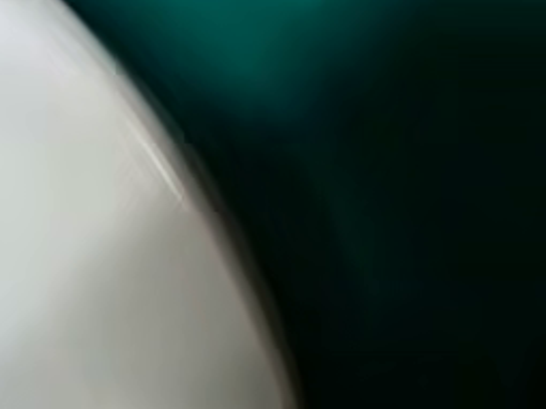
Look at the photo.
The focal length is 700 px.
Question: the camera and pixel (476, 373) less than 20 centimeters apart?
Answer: Yep.

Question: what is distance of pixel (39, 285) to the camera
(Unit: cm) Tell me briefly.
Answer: The range from the camera to pixel (39, 285) is 10.2 centimeters.

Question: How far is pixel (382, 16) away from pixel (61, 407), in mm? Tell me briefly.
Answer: Between pixel (382, 16) and pixel (61, 407), the distance is 72 millimeters.

